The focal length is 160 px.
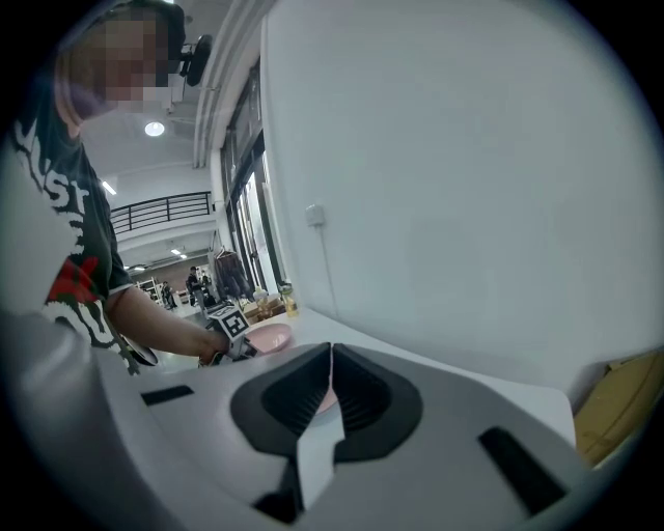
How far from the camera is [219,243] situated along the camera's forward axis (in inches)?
143.12

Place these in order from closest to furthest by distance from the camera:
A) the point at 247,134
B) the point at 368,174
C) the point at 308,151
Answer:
the point at 368,174, the point at 308,151, the point at 247,134

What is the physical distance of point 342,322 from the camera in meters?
0.76

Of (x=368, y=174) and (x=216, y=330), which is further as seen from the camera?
(x=368, y=174)

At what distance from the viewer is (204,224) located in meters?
3.77

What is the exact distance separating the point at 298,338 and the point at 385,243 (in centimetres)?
50.2

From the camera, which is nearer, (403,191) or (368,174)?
(403,191)

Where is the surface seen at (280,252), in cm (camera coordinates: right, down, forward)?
(-64.1, -14.8, 184.1)

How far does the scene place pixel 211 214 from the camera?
385.6 cm

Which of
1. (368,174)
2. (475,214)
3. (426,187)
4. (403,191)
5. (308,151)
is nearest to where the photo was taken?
(475,214)

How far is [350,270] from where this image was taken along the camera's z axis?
2.126ft

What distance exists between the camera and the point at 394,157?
15.94 inches

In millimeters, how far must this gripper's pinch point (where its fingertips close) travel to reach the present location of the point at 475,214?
443

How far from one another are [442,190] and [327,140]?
505 mm

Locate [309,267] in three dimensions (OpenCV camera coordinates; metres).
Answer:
(-0.132, 0.013, 0.856)

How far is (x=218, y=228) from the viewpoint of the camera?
11.322 ft

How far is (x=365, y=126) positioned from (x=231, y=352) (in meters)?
0.78

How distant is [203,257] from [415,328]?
5.54 meters

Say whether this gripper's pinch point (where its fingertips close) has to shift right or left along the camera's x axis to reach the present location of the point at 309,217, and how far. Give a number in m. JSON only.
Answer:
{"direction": "left", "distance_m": 0.106}

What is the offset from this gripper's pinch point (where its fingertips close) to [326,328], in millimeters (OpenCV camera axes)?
(-25, 222, 544)

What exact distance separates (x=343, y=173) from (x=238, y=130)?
143.42 inches

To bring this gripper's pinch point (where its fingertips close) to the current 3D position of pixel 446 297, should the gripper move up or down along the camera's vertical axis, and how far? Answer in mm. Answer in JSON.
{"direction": "down", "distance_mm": 41}

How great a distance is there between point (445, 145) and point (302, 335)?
81.1cm

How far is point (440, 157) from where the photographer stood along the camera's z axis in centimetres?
31.8

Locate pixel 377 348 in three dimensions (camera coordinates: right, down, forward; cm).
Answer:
(13.6, 26.4, 44.7)

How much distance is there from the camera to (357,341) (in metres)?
0.51

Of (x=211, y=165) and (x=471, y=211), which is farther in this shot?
(x=211, y=165)
